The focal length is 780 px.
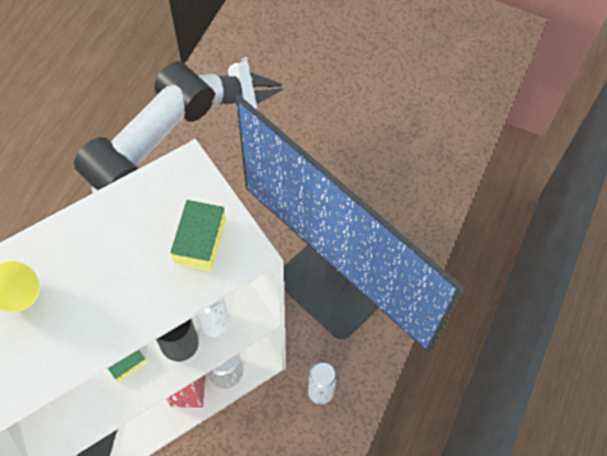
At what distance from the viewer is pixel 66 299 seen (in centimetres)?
113.6

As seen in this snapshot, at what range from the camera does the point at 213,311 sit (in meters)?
1.285

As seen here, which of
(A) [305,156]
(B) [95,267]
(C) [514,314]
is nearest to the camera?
(B) [95,267]

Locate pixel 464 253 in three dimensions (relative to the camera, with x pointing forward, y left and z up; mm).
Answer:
(2659, -550, -87)

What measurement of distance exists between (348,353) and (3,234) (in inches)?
59.48

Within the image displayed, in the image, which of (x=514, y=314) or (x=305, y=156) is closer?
(x=305, y=156)

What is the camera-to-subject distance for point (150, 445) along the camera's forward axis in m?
1.570

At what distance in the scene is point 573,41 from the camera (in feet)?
8.040

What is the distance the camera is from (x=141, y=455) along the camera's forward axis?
5.120 feet

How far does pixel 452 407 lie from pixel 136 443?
1174 mm

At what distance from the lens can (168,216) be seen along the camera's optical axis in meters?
1.200

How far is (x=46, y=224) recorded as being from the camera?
1191mm

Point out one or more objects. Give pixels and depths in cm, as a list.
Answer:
- can (321, 382): 150.7 cm
- sponge (198, 235): 114.0 cm
- monitor (342, 243): 152.2 cm

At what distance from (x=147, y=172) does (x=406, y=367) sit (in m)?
1.463

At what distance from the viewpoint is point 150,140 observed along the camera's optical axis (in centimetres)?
151.9

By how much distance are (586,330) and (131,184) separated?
5.980 feet

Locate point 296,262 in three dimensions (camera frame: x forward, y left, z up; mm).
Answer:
(1761, 16, -78)
